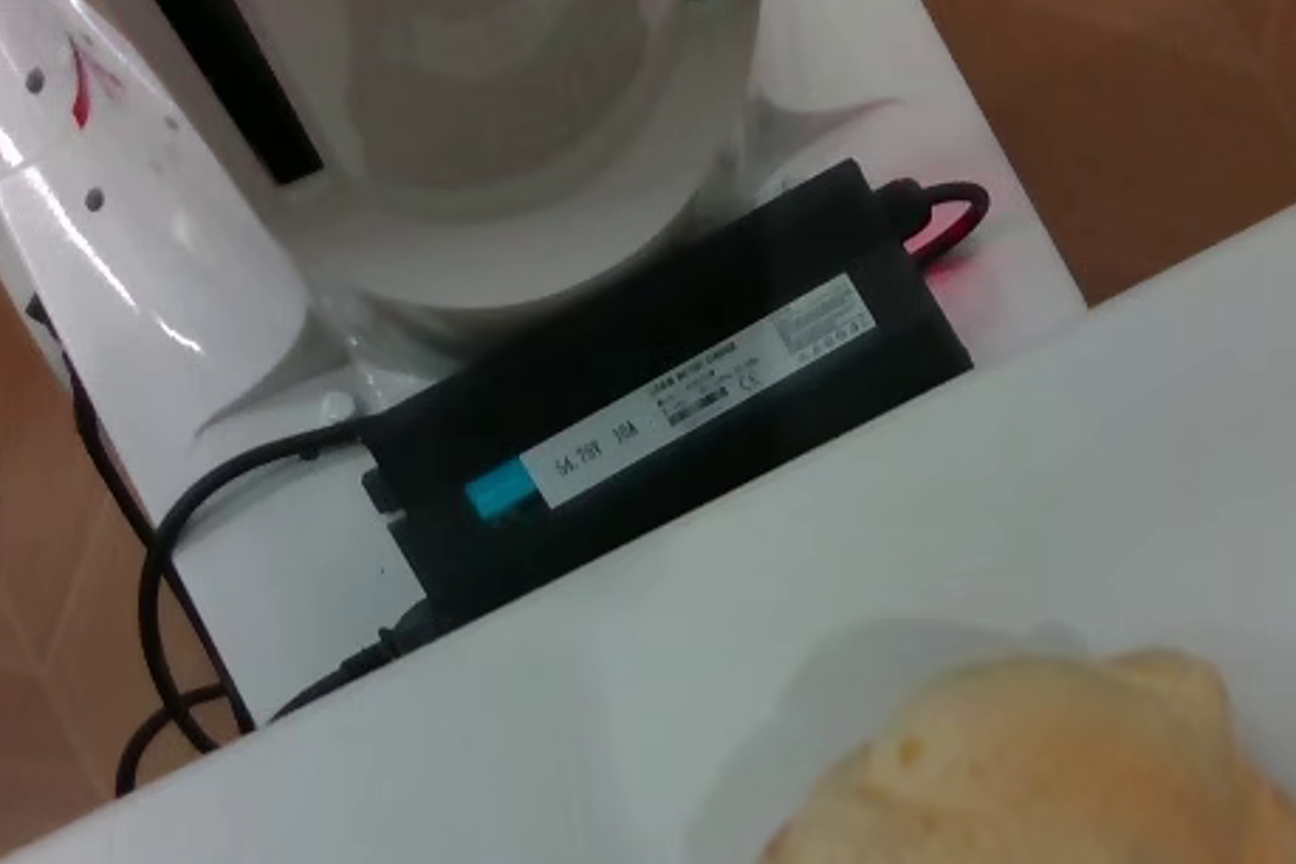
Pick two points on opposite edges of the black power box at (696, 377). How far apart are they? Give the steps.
Actual size ~ 22.6 cm
Edge pixels: (395, 537), (911, 263)
Size in pixels = sqrt((911 - 395)**2 + (537 - 263)**2) = 584 px
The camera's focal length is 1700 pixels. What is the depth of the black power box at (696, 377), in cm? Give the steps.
Distance from the camera = focal length * actual size / size in pixels = 1700 * 22.6 / 584 = 65.8 cm
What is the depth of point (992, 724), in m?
0.185
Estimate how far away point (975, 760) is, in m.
0.183
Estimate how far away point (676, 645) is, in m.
0.215
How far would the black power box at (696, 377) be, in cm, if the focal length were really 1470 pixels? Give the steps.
Distance from the camera = focal length * actual size / size in pixels = 1470 * 22.6 / 584 = 56.9 cm
